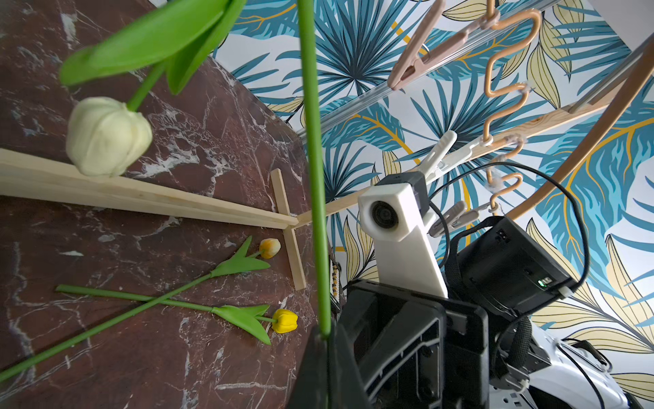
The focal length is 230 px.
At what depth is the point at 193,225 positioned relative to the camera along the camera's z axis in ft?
1.06

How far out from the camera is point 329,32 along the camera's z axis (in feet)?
1.95

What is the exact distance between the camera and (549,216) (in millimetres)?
615

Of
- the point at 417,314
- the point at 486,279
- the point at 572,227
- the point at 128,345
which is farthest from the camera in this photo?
the point at 572,227

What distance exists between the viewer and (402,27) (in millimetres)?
645

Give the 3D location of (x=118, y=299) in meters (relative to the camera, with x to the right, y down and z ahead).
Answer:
(-0.199, 0.086, 0.219)

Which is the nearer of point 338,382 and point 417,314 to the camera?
point 338,382

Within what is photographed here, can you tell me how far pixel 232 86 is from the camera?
55.2 centimetres

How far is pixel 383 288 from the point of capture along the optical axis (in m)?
0.17

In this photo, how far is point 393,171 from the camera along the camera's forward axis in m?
0.79

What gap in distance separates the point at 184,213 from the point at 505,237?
346mm

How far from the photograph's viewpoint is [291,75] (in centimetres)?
67.4

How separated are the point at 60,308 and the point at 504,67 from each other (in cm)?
104.5

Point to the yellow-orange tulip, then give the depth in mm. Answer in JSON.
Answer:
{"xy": [269, 248], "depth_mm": 423}

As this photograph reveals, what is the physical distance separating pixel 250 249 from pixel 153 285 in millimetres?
172

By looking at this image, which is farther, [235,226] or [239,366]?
[235,226]

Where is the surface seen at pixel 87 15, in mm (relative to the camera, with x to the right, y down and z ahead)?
(-296, -218, 283)

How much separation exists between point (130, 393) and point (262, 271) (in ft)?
0.76
